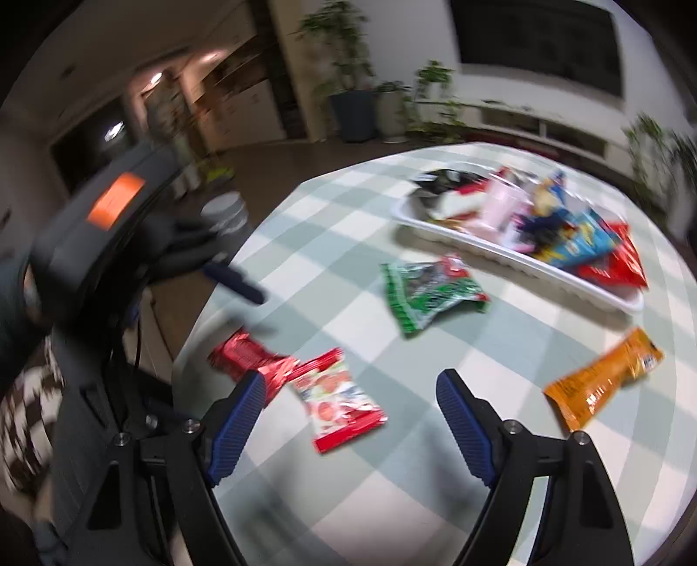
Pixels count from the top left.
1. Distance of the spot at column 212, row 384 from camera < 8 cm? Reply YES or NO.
NO
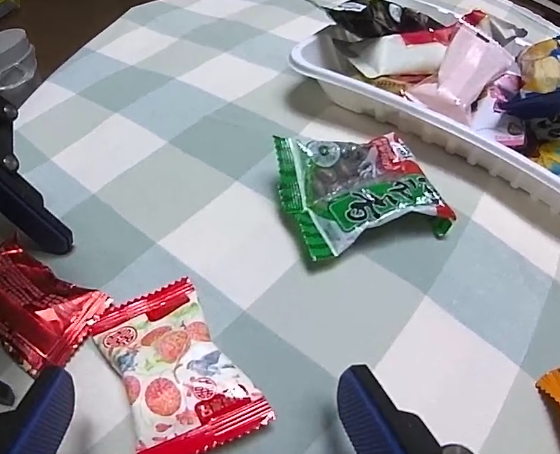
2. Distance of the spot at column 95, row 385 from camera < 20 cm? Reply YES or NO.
YES
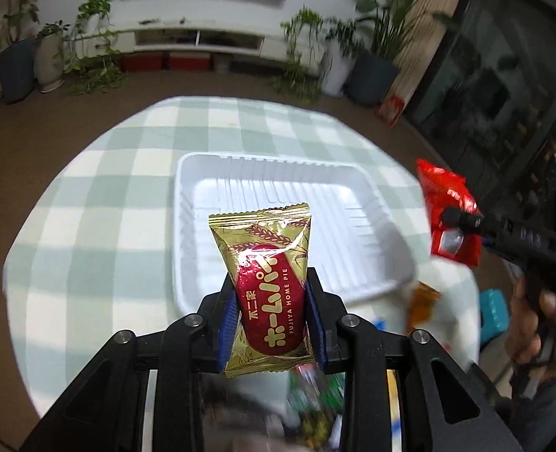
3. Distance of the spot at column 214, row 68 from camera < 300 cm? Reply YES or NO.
YES
